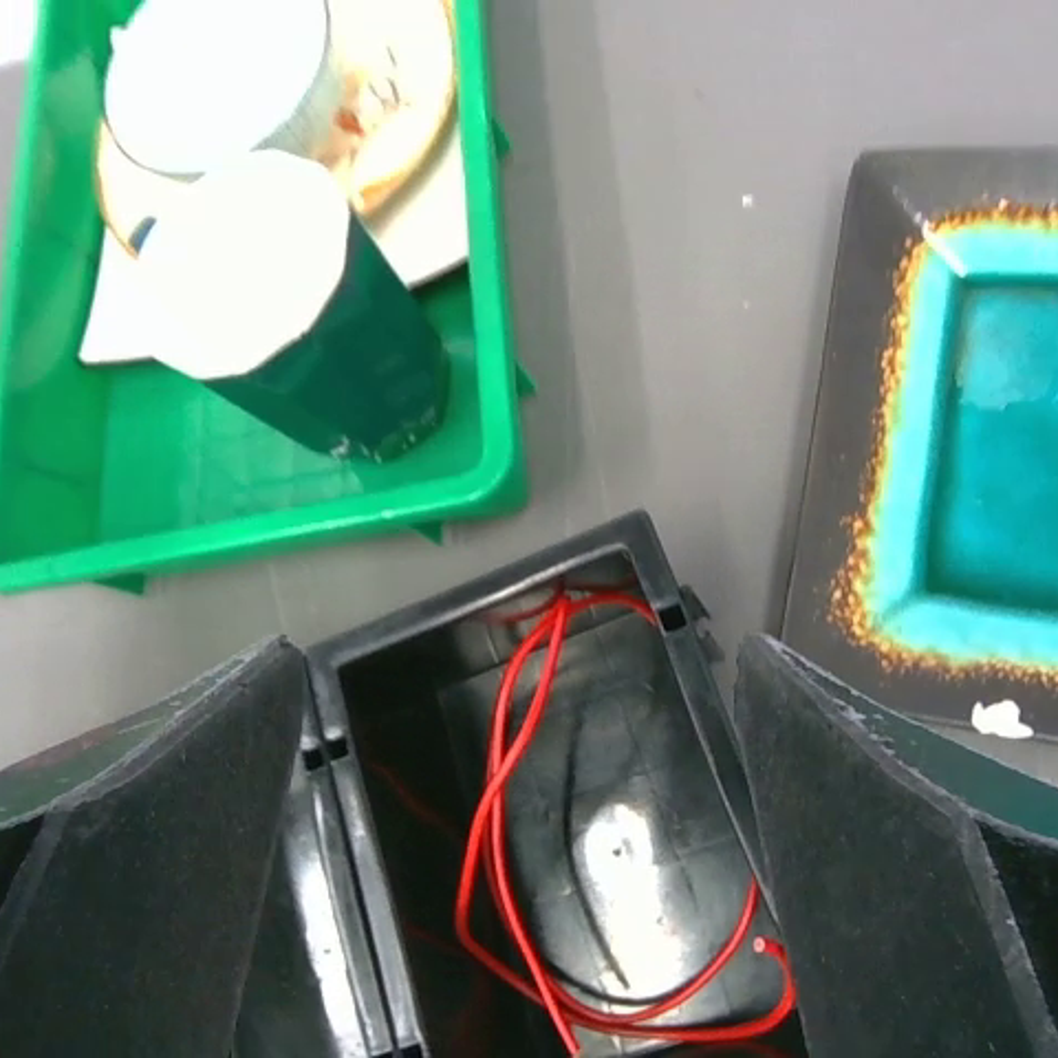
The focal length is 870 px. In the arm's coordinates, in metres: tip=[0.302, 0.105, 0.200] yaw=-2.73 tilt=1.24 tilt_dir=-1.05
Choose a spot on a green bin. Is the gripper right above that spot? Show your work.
Green bin: at (122, 472)
Spot straight below the gripper: (686, 756)
Offset right in the image ≈ -0.269 m
Offset up in the image ≈ 0.145 m
Image right, in the arm's axes = (cos(yaw), sin(yaw)) = (cos(-2.73), sin(-2.73)) = (-0.916, -0.400)
Image up, in the arm's axes = (-sin(yaw), cos(yaw)) = (0.400, -0.916)
Move = offset right × image right + offset up × image up = -0.269 × (-0.916, -0.400) + 0.145 × (0.400, -0.916) = (0.304, -0.025) m
Target = tip + move = (0.302, 0.105) + (0.304, -0.025) = (0.606, 0.080) m
Distance to move = √(0.304² + (-0.025)²) = 0.305 m
Lined up (within 0.02 m)? 0.305 ≥ 0.02, so no
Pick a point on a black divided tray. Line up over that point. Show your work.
Black divided tray: at (631, 860)
Spot straight below the gripper: (686, 756)
Offset right in the image ≈ -0.022 m
Offset up in the image ≈ -0.035 m
Image right, in the arm's axes = (cos(yaw), sin(yaw)) = (cos(-2.73), sin(-2.73)) = (-0.916, -0.400)
Image up, in the arm's axes = (-sin(yaw), cos(yaw)) = (0.400, -0.916)
Move = offset right × image right + offset up × image up = -0.022 × (-0.916, -0.400) + (-0.035) × (0.400, -0.916) = (0.006, 0.041) m
Target = tip + move = (0.302, 0.105) + (0.006, 0.041) = (0.308, 0.146) m
Distance to move = √(0.006² + 0.041²) = 0.041 m
Lined up before the move (within 0.02 m)? 0.041 ≥ 0.02, so no
